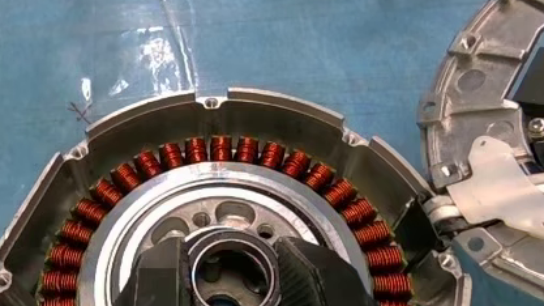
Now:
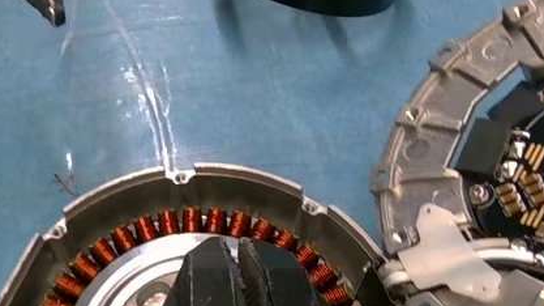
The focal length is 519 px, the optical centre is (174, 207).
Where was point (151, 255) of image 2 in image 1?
[178, 182]
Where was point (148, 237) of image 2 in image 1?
[174, 164]
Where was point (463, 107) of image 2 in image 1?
[526, 36]
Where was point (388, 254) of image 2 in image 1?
[435, 188]
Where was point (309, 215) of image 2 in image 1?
[349, 147]
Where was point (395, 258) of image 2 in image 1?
[444, 192]
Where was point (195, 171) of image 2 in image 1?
[227, 97]
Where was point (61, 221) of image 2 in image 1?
[83, 142]
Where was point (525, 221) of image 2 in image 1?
out of view
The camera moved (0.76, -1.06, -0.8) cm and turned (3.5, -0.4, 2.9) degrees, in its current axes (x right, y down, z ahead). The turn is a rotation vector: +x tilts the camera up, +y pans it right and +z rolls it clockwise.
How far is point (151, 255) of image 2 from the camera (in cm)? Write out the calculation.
Same point in image 1: (178, 182)
Lens distortion: small
Without the rotation = (178, 182) rotated by (-3.5, 0.4, -2.9) degrees = (181, 213)
Parallax in y = 213 − 255 = -42 px
Pixels from centre = 213 − 207 = 6 px
Depth = (focal length × move down − pixels from centre × move ahead) ÷ parallax = (519 × (-1.06) − 6 × (-0.8)) ÷ (-42) = (-550.14 − (-4.8)) ÷ (-42) = -545.34 ÷ (-42) = 13.0 cm
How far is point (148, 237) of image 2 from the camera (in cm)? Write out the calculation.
Same point in image 1: (174, 164)
Lens distortion: small
Without the rotation = (174, 164) rotated by (-3.5, 0.4, -2.9) degrees = (176, 196)
Parallax in y = 196 − 237 = -41 px
Pixels from centre = 196 − 207 = -11 px
Depth = (focal length × move down − pixels from centre × move ahead) ÷ parallax = (519 × (-1.06) − (-11) × (-0.8)) ÷ (-41) = (-550.14 − 8.8) ÷ (-41) = -558.94 ÷ (-41) = 13.6 cm
